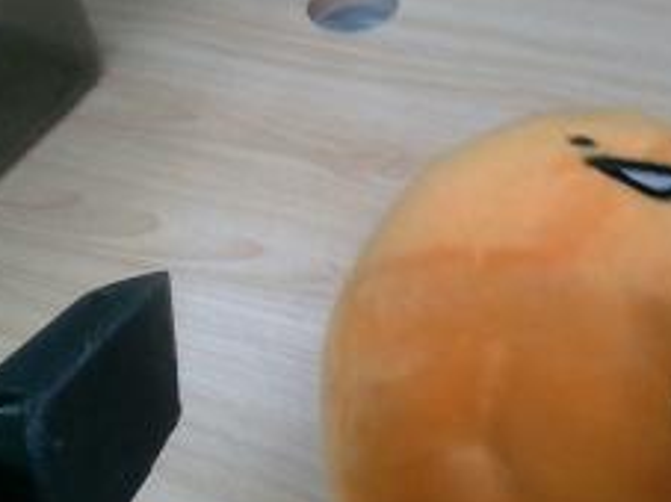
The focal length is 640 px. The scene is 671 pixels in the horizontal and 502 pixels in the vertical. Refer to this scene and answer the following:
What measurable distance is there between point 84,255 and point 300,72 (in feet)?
0.447

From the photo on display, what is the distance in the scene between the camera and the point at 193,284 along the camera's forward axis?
0.836 feet

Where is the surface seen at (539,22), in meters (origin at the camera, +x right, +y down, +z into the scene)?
(0.104, -0.116, 0.327)

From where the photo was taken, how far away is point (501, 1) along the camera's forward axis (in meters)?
0.340

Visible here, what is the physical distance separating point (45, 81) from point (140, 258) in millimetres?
117

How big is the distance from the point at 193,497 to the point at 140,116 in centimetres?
19.0

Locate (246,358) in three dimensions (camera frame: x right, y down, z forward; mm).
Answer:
(-32, 39, 232)

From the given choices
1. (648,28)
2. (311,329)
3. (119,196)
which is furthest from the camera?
(648,28)

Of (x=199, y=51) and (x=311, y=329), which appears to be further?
(x=199, y=51)

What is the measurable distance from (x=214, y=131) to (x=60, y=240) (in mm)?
84

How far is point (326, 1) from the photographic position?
14.18 inches

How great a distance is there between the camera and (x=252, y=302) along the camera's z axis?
246 mm

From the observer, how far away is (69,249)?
0.274 m

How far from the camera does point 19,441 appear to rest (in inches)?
2.43

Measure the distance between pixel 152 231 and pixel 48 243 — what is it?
0.045 m

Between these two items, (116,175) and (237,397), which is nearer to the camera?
(237,397)

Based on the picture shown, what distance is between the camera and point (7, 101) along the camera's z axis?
30.7cm

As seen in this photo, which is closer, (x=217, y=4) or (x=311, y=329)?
(x=311, y=329)

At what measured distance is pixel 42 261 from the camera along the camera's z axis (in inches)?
10.71

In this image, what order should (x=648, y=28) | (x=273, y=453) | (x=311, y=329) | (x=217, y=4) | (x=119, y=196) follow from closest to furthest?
1. (x=273, y=453)
2. (x=311, y=329)
3. (x=119, y=196)
4. (x=648, y=28)
5. (x=217, y=4)

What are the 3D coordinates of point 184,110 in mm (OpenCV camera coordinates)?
(-72, -67, 317)

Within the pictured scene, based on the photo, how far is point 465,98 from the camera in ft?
0.982

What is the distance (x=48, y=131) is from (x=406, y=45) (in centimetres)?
18.1
